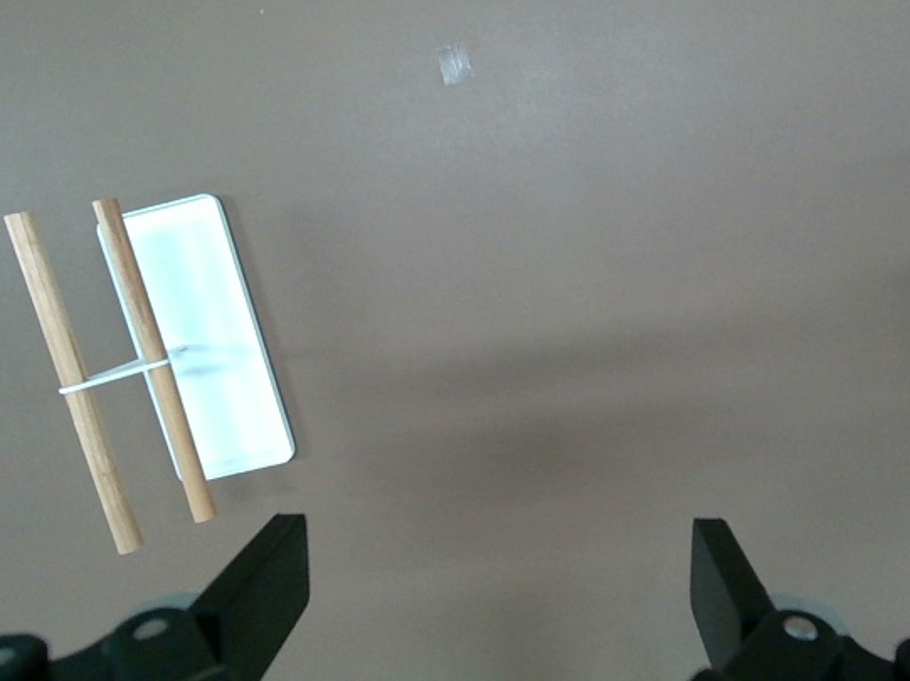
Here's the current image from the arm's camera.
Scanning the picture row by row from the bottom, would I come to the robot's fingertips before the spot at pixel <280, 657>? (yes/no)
No.
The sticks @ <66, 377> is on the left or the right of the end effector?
Left.
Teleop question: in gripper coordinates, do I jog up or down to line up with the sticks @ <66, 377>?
Down.
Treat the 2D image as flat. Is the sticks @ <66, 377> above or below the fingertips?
Above.
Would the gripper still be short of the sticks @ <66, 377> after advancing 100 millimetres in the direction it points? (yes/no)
Yes.
